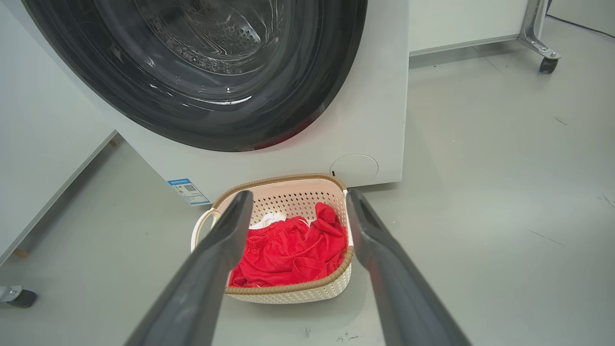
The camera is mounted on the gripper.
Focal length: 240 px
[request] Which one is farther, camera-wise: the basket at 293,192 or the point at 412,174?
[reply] the point at 412,174
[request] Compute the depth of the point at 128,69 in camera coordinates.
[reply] approx. 41.1 centimeters
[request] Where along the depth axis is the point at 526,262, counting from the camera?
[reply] approx. 42.4 centimeters
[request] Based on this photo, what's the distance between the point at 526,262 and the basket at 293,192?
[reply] approx. 46.7 centimeters
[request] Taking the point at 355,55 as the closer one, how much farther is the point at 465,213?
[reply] approx. 17.1 centimeters
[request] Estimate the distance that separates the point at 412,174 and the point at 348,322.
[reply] approx. 40.7 centimeters
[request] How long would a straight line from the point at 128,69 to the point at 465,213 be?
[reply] approx. 73.2 centimeters
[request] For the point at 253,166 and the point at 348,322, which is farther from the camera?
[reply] the point at 253,166
